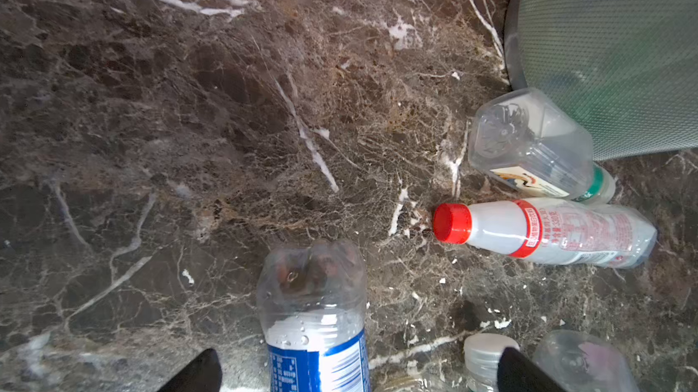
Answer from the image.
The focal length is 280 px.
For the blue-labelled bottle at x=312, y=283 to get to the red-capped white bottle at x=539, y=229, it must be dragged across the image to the right.
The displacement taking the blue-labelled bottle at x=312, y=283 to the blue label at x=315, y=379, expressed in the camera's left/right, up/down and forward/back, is 1 millimetre right, 45 millimetres down and 0 millimetres forward.
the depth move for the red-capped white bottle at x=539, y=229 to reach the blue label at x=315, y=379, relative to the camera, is closer
